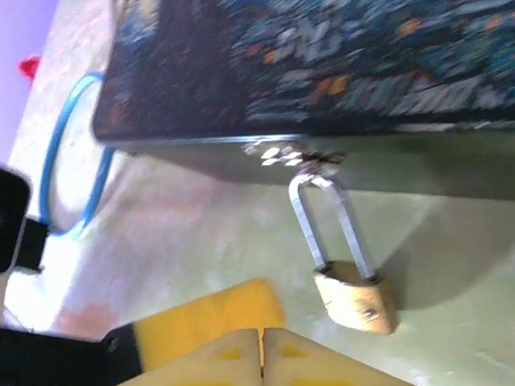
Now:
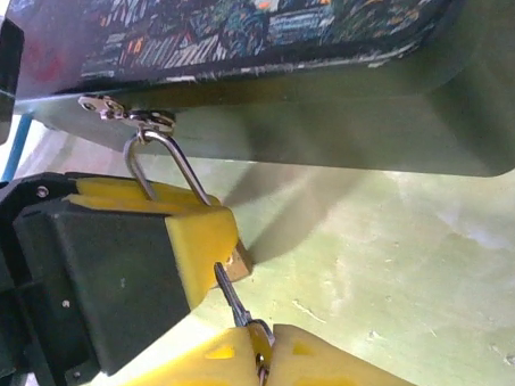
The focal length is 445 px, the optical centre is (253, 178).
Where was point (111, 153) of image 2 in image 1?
[214, 182]
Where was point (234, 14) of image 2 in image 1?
[502, 52]
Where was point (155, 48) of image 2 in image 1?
[368, 89]
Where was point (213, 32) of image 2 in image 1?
[468, 73]
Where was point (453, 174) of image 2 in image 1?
out of view
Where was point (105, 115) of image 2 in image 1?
[275, 159]
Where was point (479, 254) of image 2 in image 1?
out of view
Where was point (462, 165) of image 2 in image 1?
out of view
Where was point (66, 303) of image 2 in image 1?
hidden
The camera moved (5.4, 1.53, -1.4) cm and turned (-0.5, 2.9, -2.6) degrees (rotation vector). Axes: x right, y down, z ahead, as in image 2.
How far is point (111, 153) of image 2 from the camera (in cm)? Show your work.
Same point in image 1: (214, 182)
Lens distortion: small
Corrected for the turn = (214, 182) rotated by (0.5, -2.9, 2.6) degrees = (191, 176)
Disparity in x = 191 - 111 = 80 px
Pixels from centre = 191 - 253 = -62 px
Depth = (focal length * move right - pixels from centre * move ahead) / disparity = (445 * 5.4 - (-62) * (-1.4)) / 80 = (2403 - 86.8) / 80 = 2316.2 / 80 = 29.0 cm
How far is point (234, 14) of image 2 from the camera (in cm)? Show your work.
Same point in image 1: (502, 52)
Lens distortion: small
Corrected for the turn = (502, 52) rotated by (0.5, -2.9, 2.6) degrees = (479, 62)
Disparity in x = 479 - 234 = 245 px
Pixels from centre = 479 - 253 = 226 px
Depth = (focal length * move right - pixels from centre * move ahead) / disparity = (445 * 5.4 - 226 * (-1.4)) / 245 = (2403 - (-316.4)) / 245 = 2719.4 / 245 = 11.1 cm
